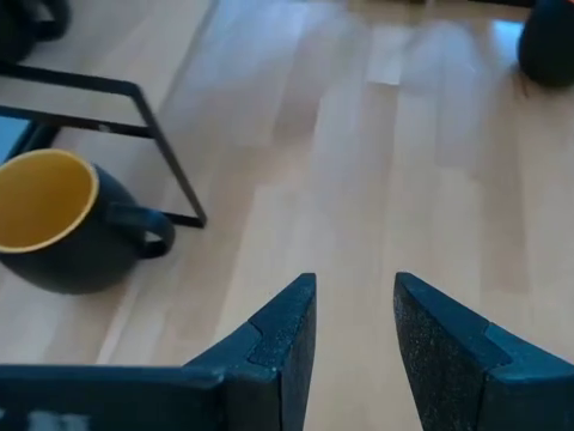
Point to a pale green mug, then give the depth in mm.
I can't find the pale green mug in this picture.

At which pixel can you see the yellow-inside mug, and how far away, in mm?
<40, 229>, 317 mm

